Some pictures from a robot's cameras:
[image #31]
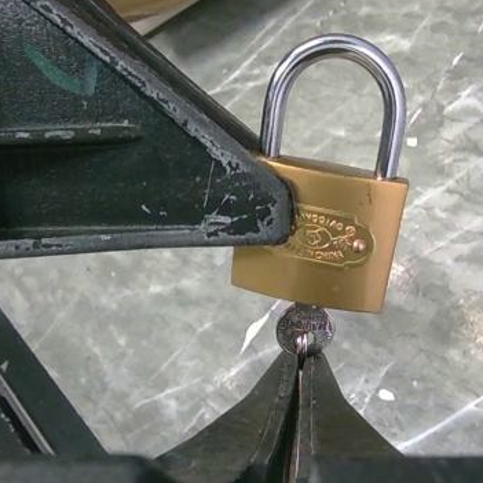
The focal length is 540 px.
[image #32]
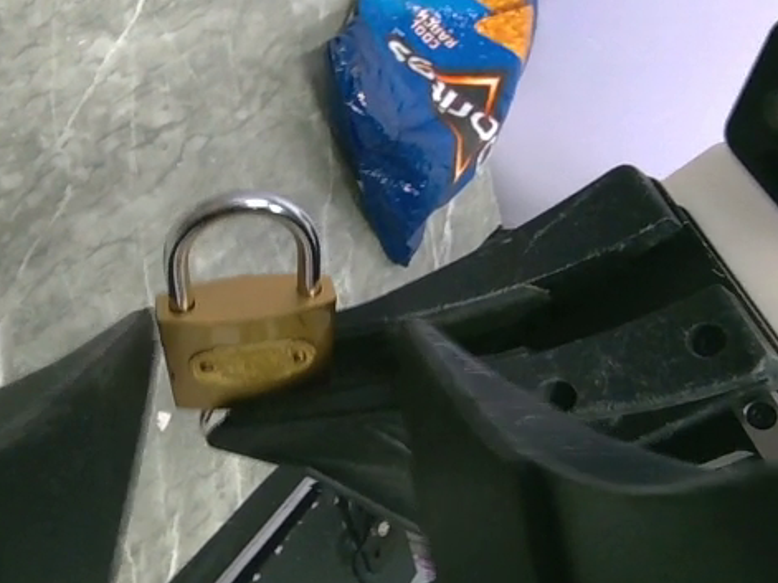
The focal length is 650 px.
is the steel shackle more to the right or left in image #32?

left

